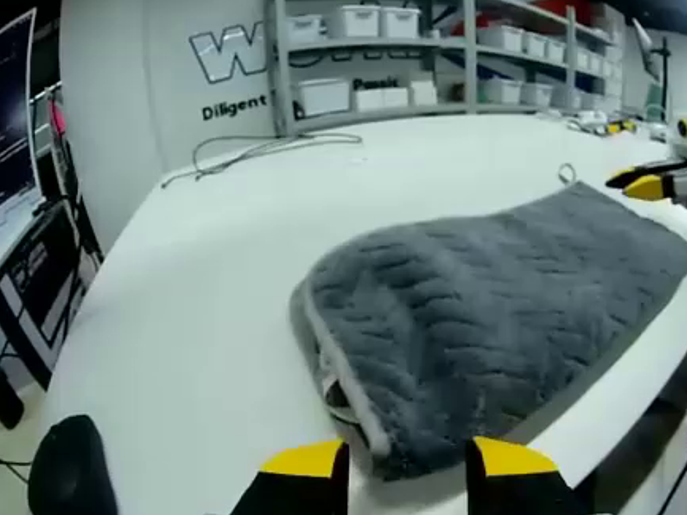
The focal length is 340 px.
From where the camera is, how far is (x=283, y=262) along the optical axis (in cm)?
31.5

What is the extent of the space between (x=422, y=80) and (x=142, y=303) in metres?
3.04

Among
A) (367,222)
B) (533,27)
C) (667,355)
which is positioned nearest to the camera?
(667,355)

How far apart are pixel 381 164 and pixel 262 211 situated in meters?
0.25

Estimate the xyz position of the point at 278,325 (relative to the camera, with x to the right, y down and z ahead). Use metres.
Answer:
(-0.047, 0.047, 0.232)

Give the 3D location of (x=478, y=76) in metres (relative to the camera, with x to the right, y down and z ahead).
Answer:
(1.322, -1.979, 3.020)

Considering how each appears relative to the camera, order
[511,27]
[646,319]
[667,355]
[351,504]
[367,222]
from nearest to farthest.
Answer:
[351,504] → [667,355] → [646,319] → [367,222] → [511,27]

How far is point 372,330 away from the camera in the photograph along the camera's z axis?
168mm

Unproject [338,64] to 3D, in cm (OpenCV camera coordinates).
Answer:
(-11.1, -165.6, 255.5)

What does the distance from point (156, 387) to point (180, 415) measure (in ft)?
0.12

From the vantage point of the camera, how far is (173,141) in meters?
2.39

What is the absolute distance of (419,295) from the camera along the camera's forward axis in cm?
17.9

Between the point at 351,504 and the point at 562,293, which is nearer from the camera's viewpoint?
the point at 351,504

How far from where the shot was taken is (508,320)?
15.8cm

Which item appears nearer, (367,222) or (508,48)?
(367,222)

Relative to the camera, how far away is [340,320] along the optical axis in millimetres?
179

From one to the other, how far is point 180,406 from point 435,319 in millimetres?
162

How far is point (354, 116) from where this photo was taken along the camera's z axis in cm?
244.3

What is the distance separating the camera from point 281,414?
0.543 feet

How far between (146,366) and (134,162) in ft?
9.10

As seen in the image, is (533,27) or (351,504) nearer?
(351,504)

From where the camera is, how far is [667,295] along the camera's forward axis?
0.18m

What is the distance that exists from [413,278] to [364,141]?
0.73 meters
